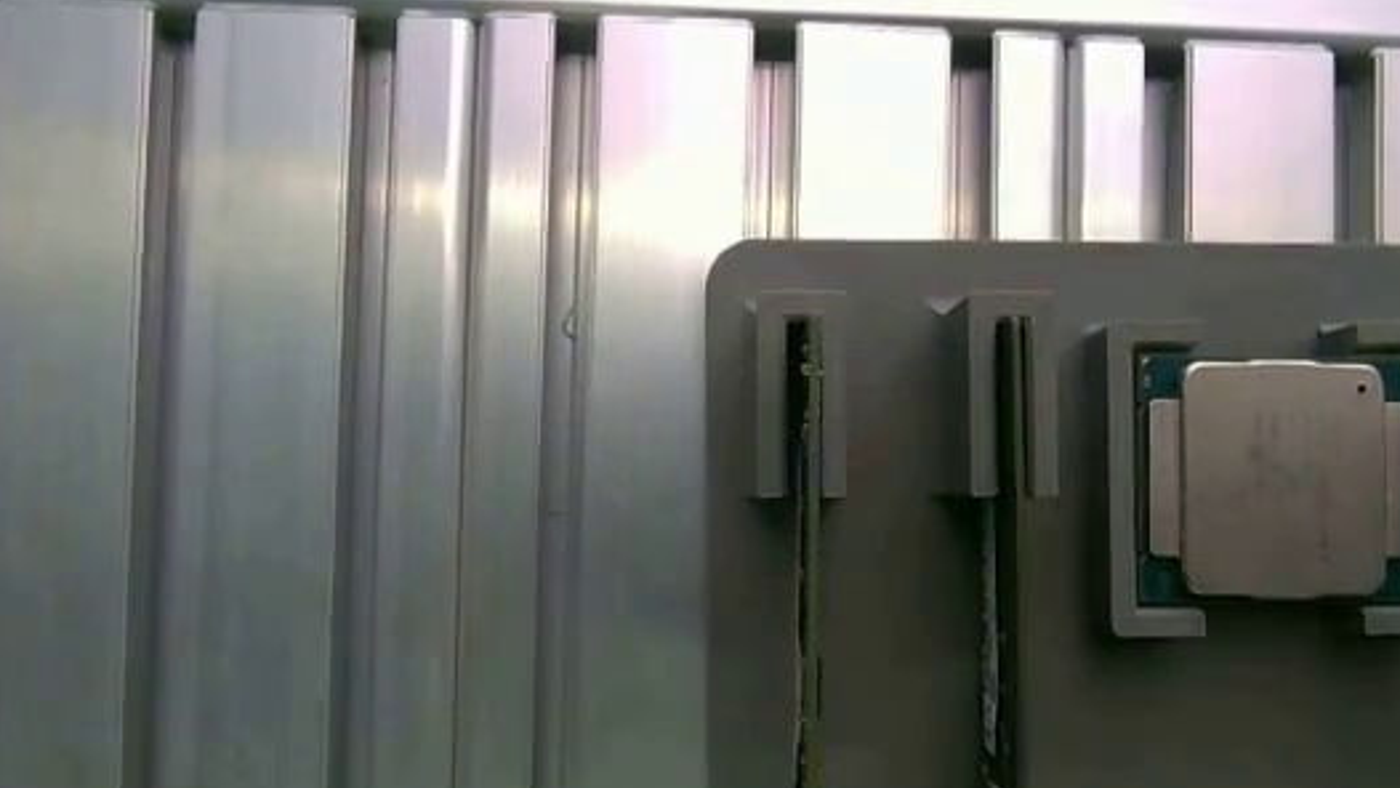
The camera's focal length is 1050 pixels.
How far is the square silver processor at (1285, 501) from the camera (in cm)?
18.8
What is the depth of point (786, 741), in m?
0.197
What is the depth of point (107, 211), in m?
0.203
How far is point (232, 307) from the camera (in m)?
0.204
